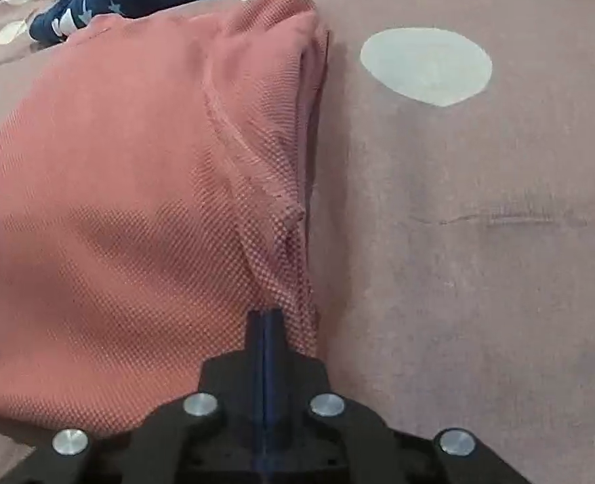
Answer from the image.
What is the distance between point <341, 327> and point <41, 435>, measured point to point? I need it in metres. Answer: I'd say 0.105 m.
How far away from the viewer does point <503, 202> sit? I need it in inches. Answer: Roughly 4.9 in from the viewpoint.
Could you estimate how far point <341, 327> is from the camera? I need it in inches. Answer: That's 4.5 in.
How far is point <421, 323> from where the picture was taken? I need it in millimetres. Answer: Estimated at 108 mm.
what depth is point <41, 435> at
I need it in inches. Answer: Point <41, 435> sits about 4.3 in away.
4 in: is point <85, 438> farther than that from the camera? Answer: no
